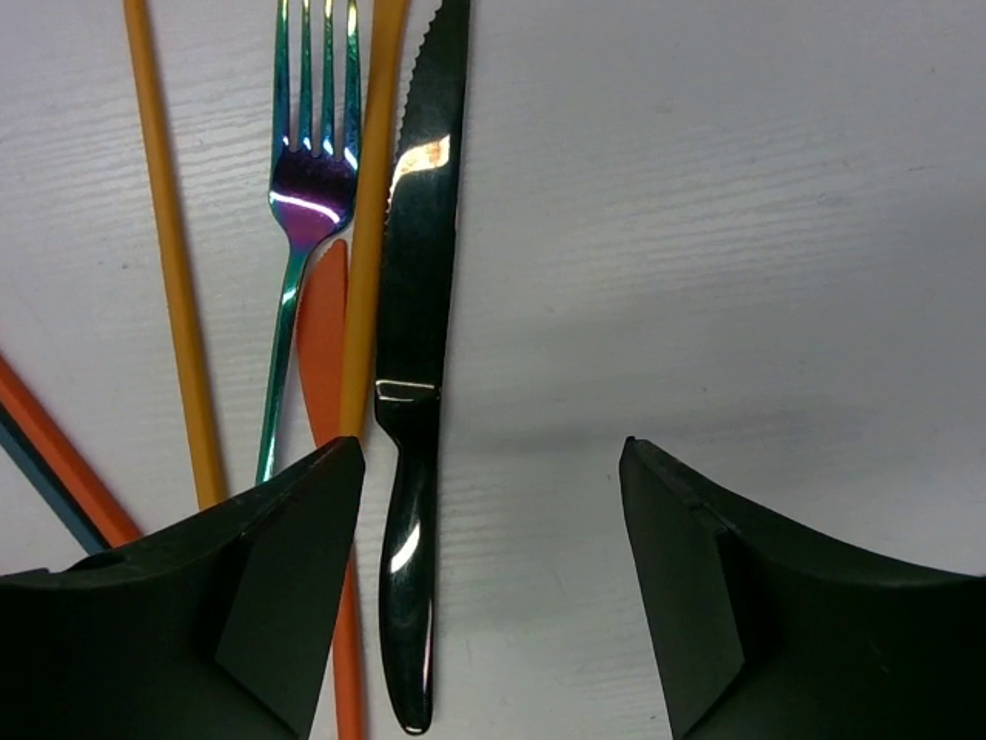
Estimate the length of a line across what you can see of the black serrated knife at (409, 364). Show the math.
Real size ≈ 1.8 cm
Endpoints: (377, 363), (443, 367)
Size in the image = √((443 − 377)² + (367 − 363)²) = 66 px
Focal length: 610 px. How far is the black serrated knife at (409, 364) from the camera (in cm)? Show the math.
Depth = focal length × real size ÷ size in the image = 610 × 1.8 ÷ 66 = 16.6 cm
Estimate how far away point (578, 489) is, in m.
0.177
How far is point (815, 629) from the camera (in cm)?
5.8
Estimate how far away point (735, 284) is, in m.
0.164
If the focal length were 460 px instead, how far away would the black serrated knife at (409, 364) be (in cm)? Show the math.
Depth = focal length × real size ÷ size in the image = 460 × 1.8 ÷ 66 = 12.5 cm
